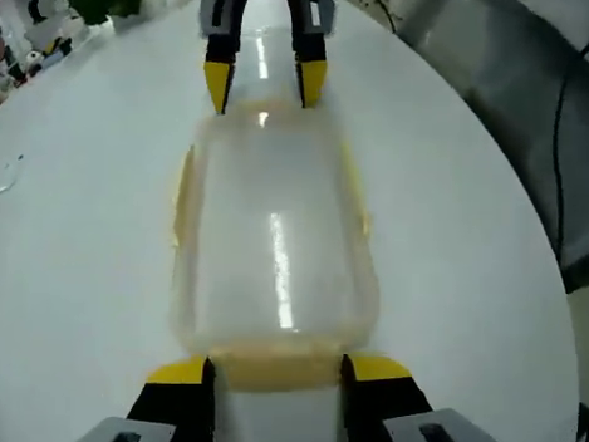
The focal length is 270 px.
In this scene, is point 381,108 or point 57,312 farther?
point 381,108

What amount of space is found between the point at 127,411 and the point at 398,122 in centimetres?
30.0

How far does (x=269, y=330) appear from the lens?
5.16 inches

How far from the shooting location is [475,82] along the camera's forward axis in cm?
28.3

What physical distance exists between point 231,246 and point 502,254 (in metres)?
0.195

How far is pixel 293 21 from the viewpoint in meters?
0.166

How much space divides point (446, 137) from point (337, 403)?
23.3cm

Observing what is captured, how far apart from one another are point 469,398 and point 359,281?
0.105m

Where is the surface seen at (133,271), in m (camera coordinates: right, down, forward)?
(-0.102, 0.032, 0.146)

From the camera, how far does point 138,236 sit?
0.159m

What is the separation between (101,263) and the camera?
0.148 m

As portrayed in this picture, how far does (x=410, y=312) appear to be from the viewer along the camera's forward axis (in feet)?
0.447

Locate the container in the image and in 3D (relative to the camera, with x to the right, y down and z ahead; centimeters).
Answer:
[274,240], at (-1.2, 1.2, 15.8)

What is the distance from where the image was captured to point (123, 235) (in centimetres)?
15.9

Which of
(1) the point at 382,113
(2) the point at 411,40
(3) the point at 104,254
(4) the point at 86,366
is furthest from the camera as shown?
(2) the point at 411,40

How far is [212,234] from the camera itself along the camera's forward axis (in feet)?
0.520

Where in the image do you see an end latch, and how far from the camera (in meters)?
[270, 368], 0.110 meters

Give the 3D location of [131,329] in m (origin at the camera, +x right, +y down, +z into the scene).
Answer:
(-0.097, 0.064, 0.127)

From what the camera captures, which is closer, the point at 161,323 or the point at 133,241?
the point at 161,323
